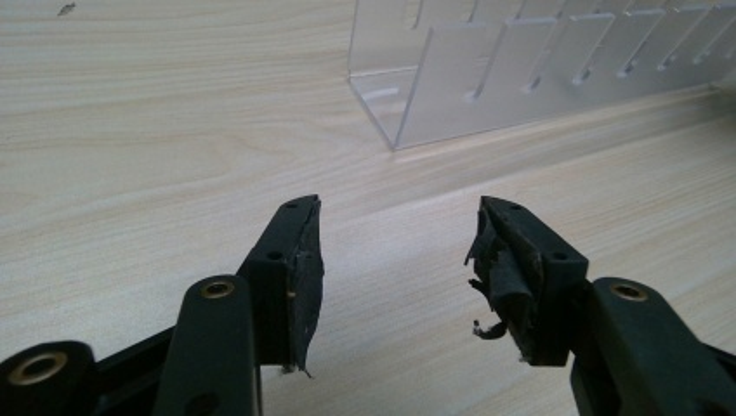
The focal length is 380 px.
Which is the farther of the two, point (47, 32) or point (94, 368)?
point (47, 32)

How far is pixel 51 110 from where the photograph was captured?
0.179 m

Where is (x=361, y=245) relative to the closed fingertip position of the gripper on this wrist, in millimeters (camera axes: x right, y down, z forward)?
(-12, 9, 50)

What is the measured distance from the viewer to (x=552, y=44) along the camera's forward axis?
0.177 meters

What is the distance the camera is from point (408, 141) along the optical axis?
199 mm

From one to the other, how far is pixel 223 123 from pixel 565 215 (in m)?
0.182

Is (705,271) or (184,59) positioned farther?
(184,59)

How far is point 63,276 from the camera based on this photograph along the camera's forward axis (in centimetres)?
13.4

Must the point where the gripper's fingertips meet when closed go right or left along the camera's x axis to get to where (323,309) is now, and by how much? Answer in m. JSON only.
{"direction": "left", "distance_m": 0.027}

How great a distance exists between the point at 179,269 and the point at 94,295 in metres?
0.028

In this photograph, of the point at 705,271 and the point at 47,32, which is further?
the point at 47,32

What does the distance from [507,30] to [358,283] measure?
0.405 ft

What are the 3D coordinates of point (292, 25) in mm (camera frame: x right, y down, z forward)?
(-52, -126, 257)

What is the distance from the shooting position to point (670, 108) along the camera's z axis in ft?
0.899

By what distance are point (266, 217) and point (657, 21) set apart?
0.223 meters

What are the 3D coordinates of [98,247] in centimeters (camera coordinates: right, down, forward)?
(-10.3, 1.5, 14.3)

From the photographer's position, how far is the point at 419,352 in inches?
5.50

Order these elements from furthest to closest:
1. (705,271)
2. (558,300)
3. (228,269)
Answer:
(705,271), (228,269), (558,300)

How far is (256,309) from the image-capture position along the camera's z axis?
2.96 inches

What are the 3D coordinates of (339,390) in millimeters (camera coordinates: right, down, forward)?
(-10, 62, 128)

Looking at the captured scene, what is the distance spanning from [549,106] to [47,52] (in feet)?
0.930

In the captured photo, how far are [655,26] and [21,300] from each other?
309mm

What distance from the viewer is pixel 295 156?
0.613ft

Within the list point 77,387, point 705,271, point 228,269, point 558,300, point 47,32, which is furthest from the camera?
point 47,32

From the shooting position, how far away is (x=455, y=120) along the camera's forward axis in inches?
7.84

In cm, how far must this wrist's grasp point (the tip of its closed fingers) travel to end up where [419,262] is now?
5.3

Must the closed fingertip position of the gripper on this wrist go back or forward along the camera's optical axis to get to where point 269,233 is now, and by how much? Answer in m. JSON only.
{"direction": "back", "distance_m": 0.029}
